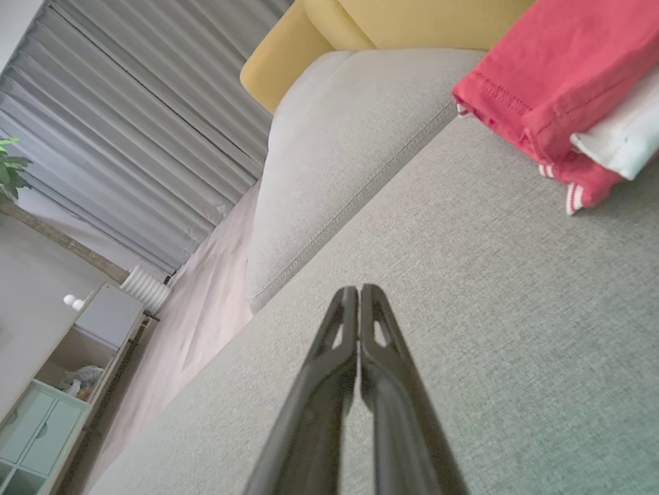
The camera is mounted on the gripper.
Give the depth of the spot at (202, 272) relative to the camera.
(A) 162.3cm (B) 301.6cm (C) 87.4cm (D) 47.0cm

(B) 301.6cm

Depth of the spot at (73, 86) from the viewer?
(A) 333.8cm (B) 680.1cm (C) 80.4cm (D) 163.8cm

(A) 333.8cm

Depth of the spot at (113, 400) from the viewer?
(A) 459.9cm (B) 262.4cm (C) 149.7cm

(B) 262.4cm

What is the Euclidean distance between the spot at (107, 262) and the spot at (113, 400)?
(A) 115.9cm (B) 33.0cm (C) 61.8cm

(A) 115.9cm

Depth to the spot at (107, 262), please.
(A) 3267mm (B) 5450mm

(A) 3267mm

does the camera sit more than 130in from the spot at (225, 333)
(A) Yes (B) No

(B) No

